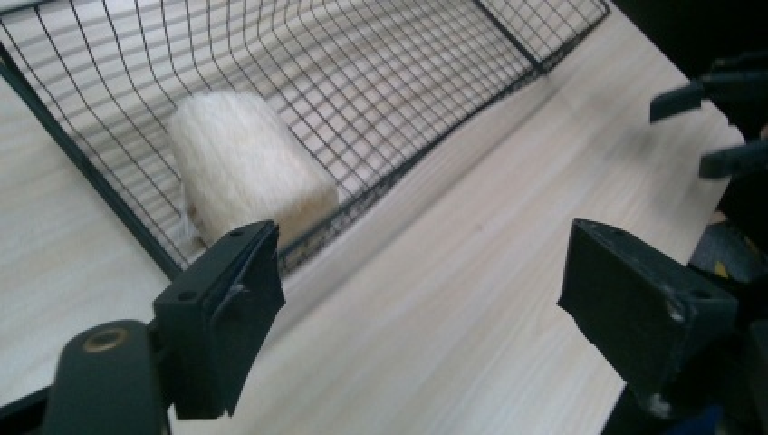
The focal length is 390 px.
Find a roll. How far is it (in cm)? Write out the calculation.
Location: (245, 171)
Opposite edges: (183, 186), (308, 154)
Size in the image = sqrt((308 - 183)**2 + (186 - 154)**2) = 129 px
Actual size ~ 6.0 cm
Distance = focal length * actual size / size in the image = 390 * 6.0 / 129 = 18.1 cm
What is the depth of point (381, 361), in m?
0.227
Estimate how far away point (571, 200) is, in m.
0.330
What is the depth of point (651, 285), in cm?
7.0
